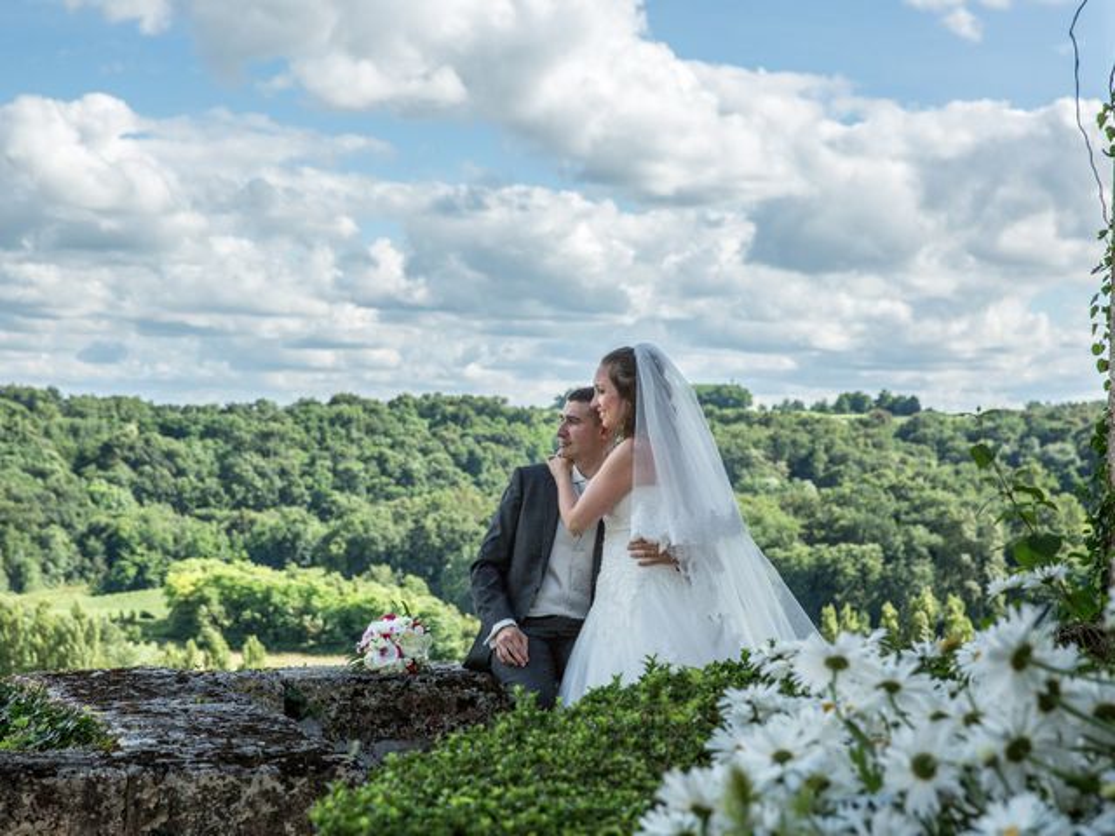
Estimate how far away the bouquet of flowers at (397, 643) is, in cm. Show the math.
Opposite edges: (356, 645), (432, 645)
Real span ≈ 23.7 cm
Apparent span = 432 − 356 = 76 px
Focal length ≈ 1390 px
Depth = focal length × real span / apparent span = 1390 × 23.7 / 76 = 433.5 cm
